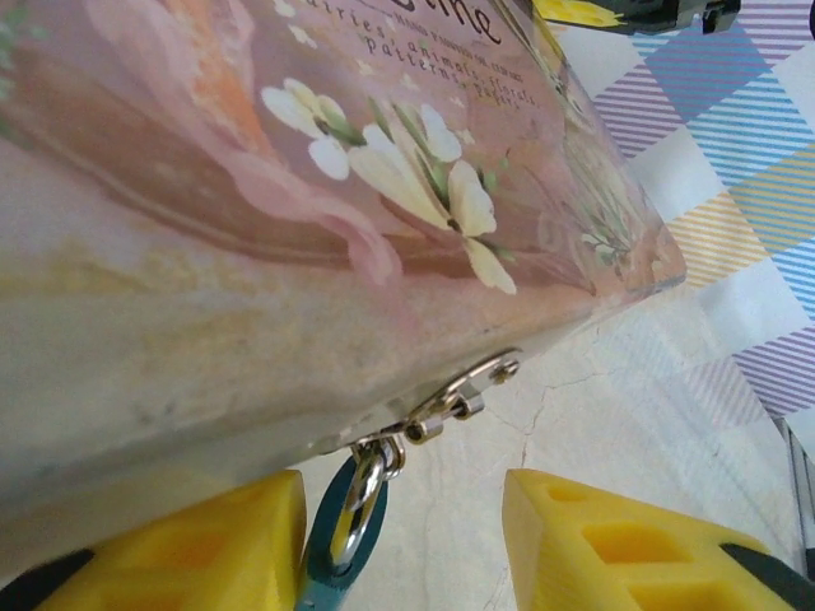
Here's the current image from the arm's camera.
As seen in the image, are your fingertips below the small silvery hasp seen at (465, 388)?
Yes.
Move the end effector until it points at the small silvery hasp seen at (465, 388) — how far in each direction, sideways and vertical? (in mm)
Adjust 8 millimeters to the right and 33 millimeters up.
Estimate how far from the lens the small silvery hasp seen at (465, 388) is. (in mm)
Roughly 67 millimeters from the viewpoint.
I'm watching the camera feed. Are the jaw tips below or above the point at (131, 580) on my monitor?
In the image, the jaw tips are above the point at (131, 580).
